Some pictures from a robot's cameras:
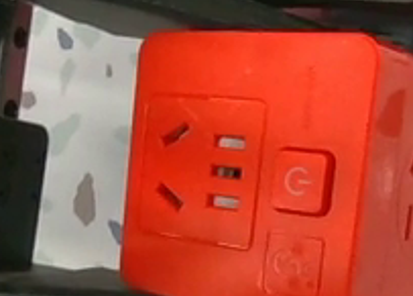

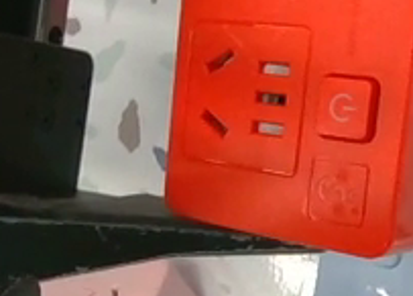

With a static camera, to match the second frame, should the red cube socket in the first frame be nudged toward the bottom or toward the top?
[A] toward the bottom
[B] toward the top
B
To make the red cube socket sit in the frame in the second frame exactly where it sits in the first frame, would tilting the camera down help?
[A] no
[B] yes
A
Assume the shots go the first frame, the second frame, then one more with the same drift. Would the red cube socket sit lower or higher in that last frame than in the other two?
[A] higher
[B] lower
A
